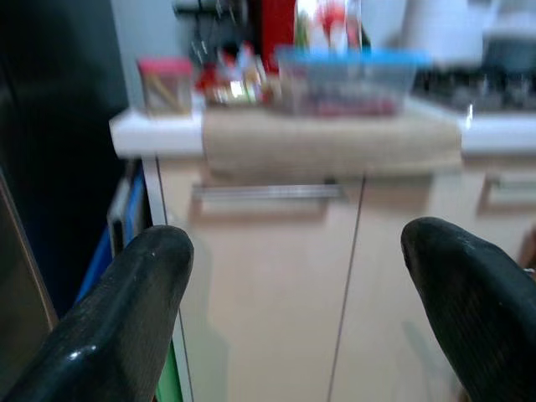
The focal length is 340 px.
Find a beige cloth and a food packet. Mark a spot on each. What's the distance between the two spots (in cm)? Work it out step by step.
Beige cloth: pixel (249, 142), depth ≈ 41.8 cm
Food packet: pixel (327, 24), depth ≈ 40.0 cm
Offset across the image ≈ 16.5 cm
Depth offset = 41.8 − 40.0 = 1.8 cm
Distance = √(offset across the image² + depth offset²) = √(16.5² + 1.8²) = 16.6 cm
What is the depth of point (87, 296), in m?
0.065
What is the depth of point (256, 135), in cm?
41.5
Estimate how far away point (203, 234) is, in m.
0.496
